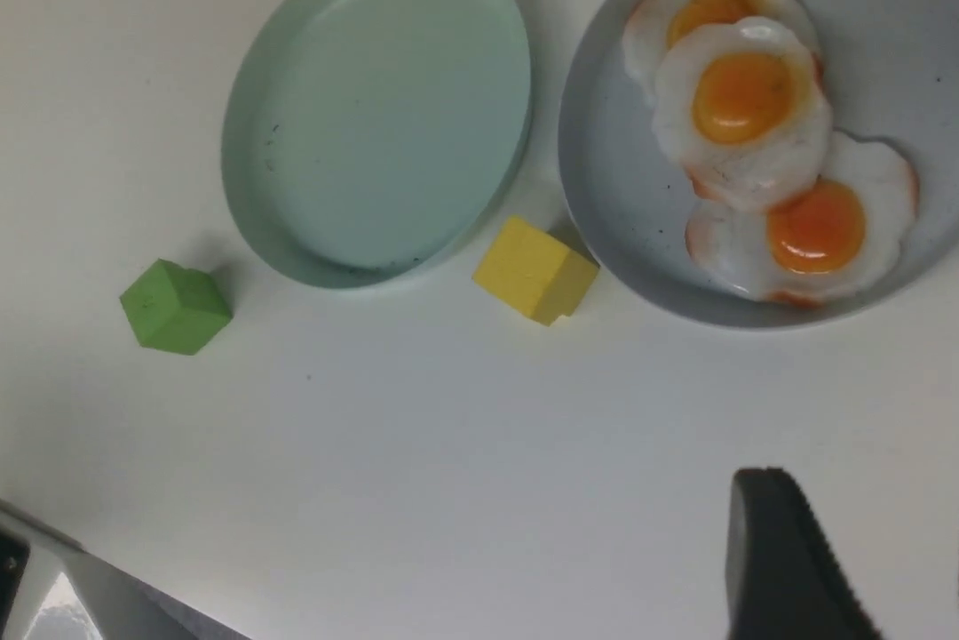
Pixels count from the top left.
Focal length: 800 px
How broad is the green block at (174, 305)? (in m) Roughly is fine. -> 0.05 m
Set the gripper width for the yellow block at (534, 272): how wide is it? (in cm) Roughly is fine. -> 5 cm
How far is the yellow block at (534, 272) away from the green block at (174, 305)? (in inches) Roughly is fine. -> 8 in
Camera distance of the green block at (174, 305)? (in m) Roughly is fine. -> 0.42 m
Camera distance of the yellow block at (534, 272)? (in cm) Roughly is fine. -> 34 cm
